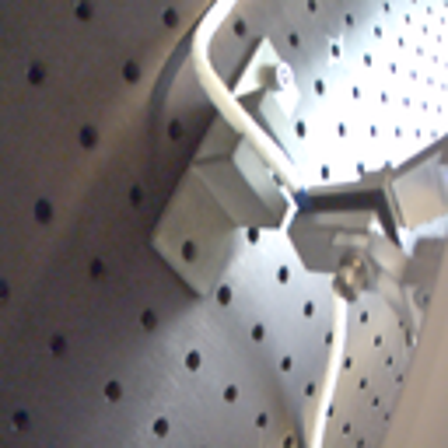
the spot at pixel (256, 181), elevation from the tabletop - 29 mm
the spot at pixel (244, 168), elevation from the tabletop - 28 mm
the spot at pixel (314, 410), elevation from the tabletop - 0 mm
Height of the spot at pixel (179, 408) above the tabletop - 0 mm
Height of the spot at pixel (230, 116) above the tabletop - 25 mm
